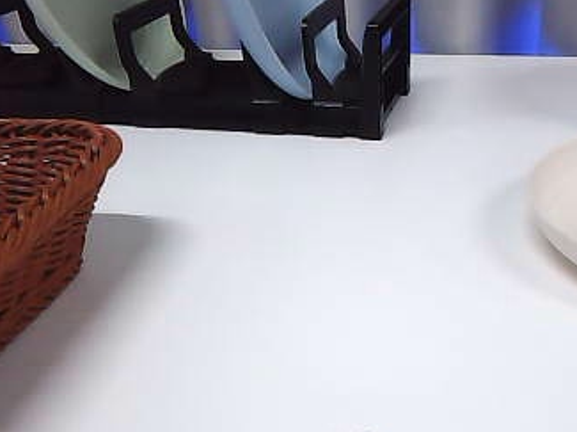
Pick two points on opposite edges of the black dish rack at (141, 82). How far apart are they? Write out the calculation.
Actual size ≈ 9.1 cm
Edges: (141, 126), (143, 3)
Size in the image = √((143 - 141)² + (126 - 3)²) = 123 px
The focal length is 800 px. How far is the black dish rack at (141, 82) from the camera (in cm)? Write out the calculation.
Depth = focal length · actual size / size in the image = 800 · 9.1 / 123 = 59.2 cm
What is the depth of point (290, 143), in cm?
56.2
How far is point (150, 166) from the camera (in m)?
0.53
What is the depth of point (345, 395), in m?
0.32
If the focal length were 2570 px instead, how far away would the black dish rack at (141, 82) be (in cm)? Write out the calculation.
Depth = focal length · actual size / size in the image = 2570 · 9.1 / 123 = 190.1 cm
